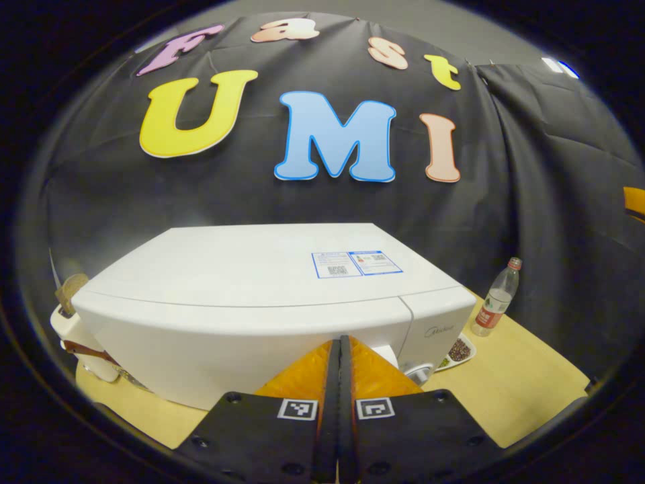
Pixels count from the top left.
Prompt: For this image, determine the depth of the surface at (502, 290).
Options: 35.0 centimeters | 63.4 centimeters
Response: 35.0 centimeters

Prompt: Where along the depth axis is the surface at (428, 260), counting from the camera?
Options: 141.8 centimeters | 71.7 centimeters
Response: 71.7 centimeters

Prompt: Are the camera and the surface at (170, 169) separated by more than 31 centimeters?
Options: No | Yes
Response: Yes

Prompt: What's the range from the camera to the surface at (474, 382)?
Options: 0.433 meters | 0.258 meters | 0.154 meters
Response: 0.258 meters

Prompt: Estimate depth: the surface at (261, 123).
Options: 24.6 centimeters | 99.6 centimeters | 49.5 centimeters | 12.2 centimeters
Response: 49.5 centimeters

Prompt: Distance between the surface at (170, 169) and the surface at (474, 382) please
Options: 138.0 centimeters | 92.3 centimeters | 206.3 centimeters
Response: 92.3 centimeters

